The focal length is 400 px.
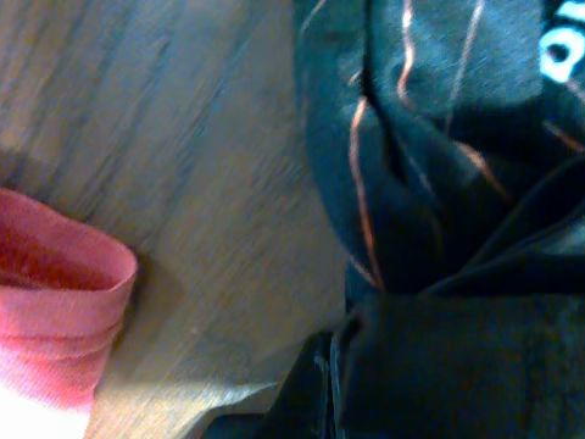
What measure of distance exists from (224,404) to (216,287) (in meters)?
0.032

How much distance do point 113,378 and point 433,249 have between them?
8.3 centimetres

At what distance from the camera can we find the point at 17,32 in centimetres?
8.5

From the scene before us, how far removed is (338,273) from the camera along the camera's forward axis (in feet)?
0.304

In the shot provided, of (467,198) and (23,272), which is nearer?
(467,198)

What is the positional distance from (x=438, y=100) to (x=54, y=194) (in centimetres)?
8.4

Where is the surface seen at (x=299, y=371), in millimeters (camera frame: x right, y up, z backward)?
(1, -28, -73)

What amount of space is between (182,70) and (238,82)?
0.039 ft

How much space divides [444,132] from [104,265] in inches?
3.07

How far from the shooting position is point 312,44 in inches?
3.14

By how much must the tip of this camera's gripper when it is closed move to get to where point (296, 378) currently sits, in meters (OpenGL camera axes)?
(-0.007, 0.006, 0.024)

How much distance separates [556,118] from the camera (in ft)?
0.239

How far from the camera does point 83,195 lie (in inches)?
3.60

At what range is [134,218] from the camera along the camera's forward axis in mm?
92

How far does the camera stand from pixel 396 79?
0.247ft

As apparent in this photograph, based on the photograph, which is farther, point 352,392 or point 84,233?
point 84,233

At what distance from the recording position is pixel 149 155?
0.291ft

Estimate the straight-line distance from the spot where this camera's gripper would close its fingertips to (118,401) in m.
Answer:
0.053

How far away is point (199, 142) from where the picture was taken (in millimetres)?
88

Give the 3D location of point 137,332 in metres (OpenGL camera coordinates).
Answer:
(-0.037, -0.027, -0.098)

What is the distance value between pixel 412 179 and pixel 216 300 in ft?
0.175

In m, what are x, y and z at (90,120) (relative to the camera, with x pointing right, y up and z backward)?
(-0.043, 0.021, -0.088)

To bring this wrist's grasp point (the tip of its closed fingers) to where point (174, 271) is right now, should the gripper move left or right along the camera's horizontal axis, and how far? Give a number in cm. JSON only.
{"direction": "left", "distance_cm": 3.5}
